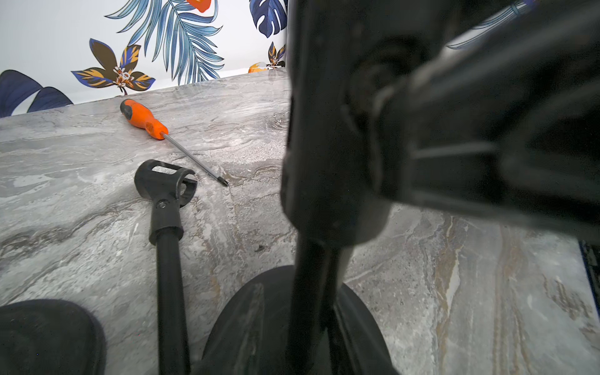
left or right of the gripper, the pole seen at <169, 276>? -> For the pole seen at <169, 276>, it's left.
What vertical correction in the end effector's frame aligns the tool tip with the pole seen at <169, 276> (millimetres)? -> Shift 38 mm down.
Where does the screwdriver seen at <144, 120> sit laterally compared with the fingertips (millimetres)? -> Just about 223 mm left.
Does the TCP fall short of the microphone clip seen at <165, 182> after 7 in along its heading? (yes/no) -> no
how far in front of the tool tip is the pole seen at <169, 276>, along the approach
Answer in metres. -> I'd say 0.041 m.
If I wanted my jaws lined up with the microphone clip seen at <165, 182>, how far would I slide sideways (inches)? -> 4.9 in left, roughly.
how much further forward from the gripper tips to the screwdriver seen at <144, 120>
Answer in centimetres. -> Still 25.1 cm.
